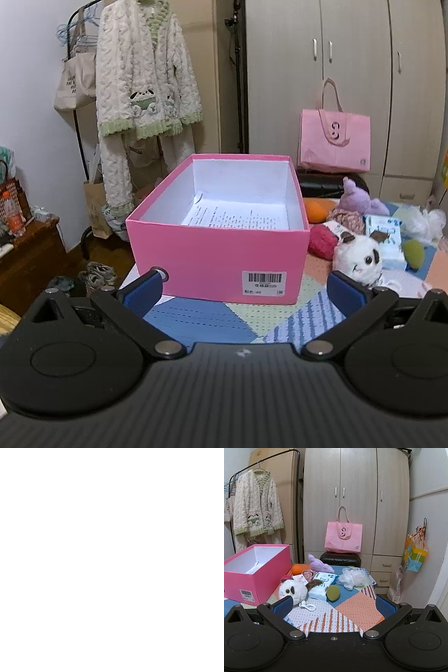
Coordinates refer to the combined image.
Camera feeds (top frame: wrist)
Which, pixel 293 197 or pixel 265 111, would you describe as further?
pixel 265 111

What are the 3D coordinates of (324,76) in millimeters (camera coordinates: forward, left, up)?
(944, -438, 654)

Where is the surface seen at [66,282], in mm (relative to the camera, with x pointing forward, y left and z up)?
(839, 611, -228)

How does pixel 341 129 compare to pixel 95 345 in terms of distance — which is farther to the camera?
pixel 341 129

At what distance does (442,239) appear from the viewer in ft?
1.239

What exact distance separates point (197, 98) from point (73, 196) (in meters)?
0.915

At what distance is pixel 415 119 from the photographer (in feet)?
3.024

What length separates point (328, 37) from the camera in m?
0.845

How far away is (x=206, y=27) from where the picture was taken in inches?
39.78

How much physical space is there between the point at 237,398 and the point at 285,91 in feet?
3.906

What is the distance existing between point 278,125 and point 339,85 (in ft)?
1.143

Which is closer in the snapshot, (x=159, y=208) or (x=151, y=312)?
(x=151, y=312)

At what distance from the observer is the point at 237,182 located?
0.524m

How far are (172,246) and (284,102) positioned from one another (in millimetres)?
1010

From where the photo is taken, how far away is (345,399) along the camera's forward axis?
0.131 ft

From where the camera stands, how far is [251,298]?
30.0cm

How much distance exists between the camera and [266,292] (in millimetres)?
291
